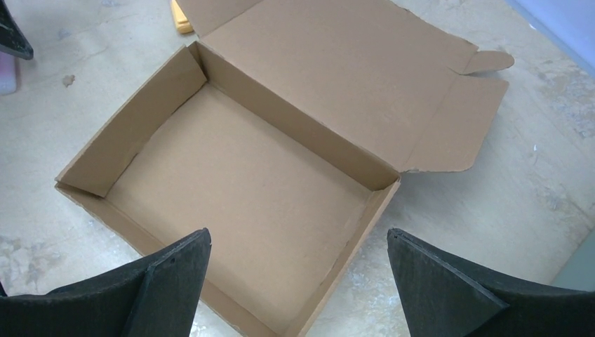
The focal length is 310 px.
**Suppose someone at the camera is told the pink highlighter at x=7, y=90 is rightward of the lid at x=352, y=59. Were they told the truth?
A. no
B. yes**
A

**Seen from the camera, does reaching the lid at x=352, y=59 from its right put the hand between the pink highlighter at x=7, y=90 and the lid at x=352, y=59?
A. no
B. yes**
A

